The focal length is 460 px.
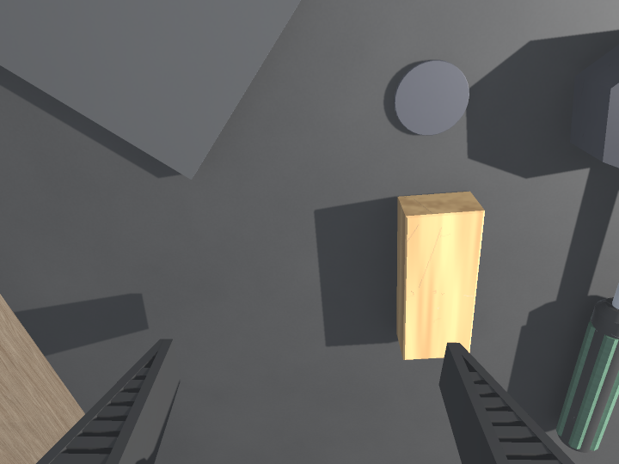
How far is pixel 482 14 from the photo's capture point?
13.9cm

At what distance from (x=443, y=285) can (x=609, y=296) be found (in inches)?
3.10

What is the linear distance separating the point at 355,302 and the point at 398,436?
0.087 metres

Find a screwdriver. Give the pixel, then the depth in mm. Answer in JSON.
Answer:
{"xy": [593, 381], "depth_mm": 189}

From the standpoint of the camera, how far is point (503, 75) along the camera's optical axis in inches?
5.80

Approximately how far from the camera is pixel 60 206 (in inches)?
6.71

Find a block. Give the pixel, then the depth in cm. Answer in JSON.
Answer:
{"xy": [437, 271], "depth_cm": 16.2}

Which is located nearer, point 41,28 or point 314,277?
point 41,28

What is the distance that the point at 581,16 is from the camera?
0.456 feet

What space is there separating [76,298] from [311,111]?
0.410 ft

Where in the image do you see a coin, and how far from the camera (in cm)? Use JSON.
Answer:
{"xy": [431, 97], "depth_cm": 14.9}

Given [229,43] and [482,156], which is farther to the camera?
[482,156]

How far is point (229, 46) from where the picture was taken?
0.137 meters

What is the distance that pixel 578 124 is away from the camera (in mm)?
150

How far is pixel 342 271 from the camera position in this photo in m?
0.183

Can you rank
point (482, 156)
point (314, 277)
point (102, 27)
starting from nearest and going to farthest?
1. point (102, 27)
2. point (482, 156)
3. point (314, 277)

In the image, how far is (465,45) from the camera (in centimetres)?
14.3

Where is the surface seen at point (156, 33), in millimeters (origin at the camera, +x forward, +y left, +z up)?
(136, 45, 59)

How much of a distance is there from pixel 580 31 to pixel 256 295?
0.477 ft

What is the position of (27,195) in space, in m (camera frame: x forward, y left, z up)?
(0.168, 0.104, 0.013)
